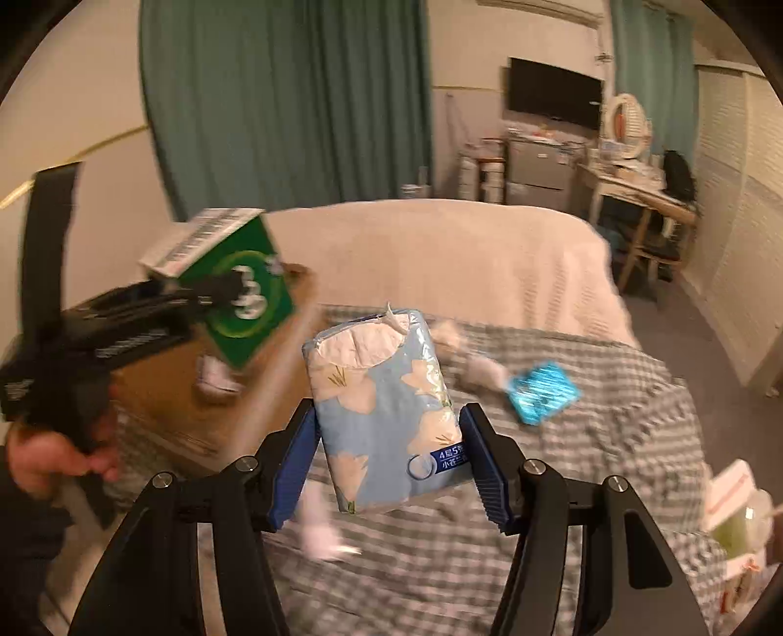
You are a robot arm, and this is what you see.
Operator: After a pan to centre the shiny blue blister pack at x=543, y=392 that goes twice as far as needed, on which side of centre does the shiny blue blister pack at x=543, y=392 end up, right or left?
A. left B. right
Robot: A.
Operator: If one person said the light blue flowered tissue pack at x=382, y=406 is left of the shiny blue blister pack at x=543, y=392 and another said the shiny blue blister pack at x=543, y=392 is left of the light blue flowered tissue pack at x=382, y=406, which claim would be wrong, the second claim or the first claim?
A. the second claim B. the first claim
Robot: A.
Operator: Which of the shiny blue blister pack at x=543, y=392 or the light blue flowered tissue pack at x=382, y=406 could the wrist camera touch with a longer straight move?
A. the shiny blue blister pack B. the light blue flowered tissue pack
Robot: A.
Operator: If the two vertical halves of the frame changed places, would the part of the checked cloth at x=624, y=432 be found to the left of the centre line?
A. no B. yes
Robot: B.
